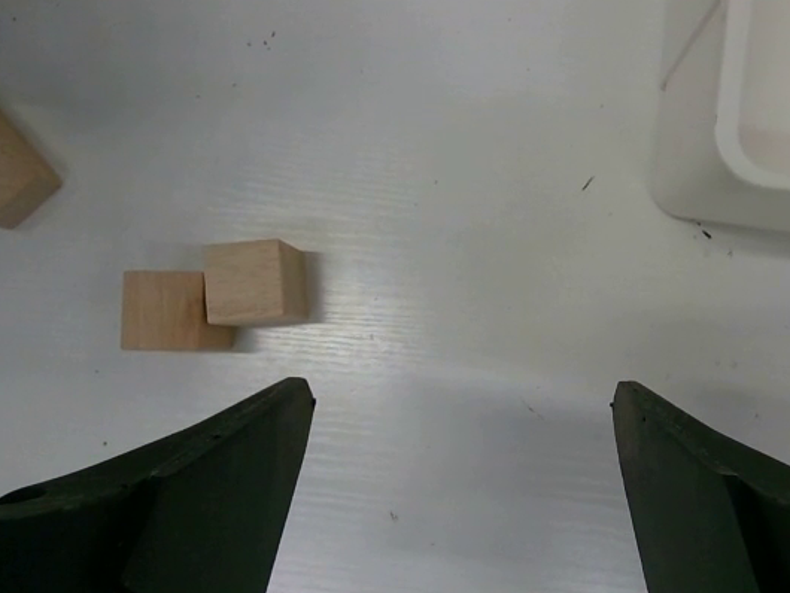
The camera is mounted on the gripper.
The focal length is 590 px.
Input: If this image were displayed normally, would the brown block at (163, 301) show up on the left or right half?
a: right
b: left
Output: b
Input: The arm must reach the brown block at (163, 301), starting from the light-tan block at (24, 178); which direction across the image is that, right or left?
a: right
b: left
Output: a
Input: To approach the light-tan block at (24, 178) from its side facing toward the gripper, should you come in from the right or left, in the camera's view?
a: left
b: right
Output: b
